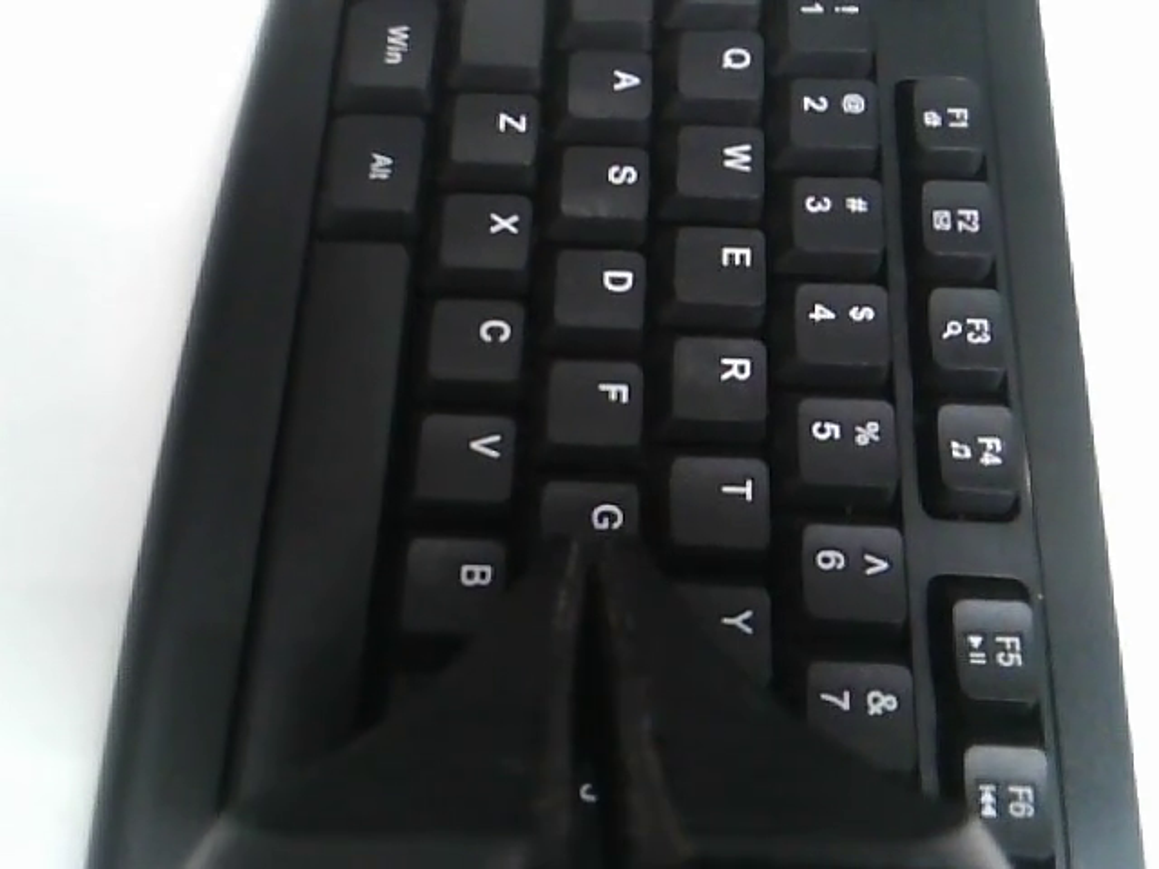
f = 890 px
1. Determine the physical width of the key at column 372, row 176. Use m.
0.017 metres
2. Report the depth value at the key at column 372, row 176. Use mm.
149 millimetres
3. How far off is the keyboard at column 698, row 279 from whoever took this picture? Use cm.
14.1 centimetres
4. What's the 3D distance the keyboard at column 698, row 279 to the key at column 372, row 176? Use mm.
57 millimetres
